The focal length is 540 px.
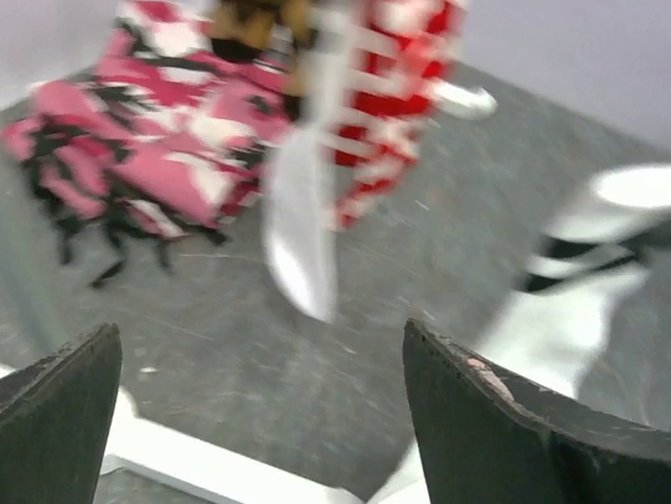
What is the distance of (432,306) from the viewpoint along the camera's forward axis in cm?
47.7

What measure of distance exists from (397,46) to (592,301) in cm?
14.7

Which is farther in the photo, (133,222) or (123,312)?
(133,222)

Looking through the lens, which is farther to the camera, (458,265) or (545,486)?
(458,265)

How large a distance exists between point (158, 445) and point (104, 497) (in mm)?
49

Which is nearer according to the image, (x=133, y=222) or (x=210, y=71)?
(x=133, y=222)

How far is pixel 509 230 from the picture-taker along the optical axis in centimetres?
55.2

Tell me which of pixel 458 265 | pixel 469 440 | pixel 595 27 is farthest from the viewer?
pixel 595 27

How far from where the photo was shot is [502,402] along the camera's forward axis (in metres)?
0.09

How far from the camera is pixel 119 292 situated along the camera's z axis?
0.44 m

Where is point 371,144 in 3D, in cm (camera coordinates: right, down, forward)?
(1.8, -5.8, 29.9)

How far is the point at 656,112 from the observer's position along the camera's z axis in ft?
2.27

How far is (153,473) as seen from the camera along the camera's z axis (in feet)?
1.10

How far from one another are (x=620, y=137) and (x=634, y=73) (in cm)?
7.5

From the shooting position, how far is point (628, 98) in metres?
0.70

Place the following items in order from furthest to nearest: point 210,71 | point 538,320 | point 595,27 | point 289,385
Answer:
point 595,27
point 210,71
point 289,385
point 538,320

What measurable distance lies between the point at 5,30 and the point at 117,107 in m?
0.17

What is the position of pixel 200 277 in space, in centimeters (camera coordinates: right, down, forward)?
(-11.9, 2.2, 45.8)

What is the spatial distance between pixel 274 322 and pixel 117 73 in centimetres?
35.6

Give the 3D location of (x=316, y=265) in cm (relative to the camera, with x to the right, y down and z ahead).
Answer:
(-1.2, 0.8, 32.7)

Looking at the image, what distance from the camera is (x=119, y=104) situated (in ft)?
1.79

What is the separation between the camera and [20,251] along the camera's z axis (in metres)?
0.21

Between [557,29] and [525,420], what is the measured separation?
72.3 centimetres
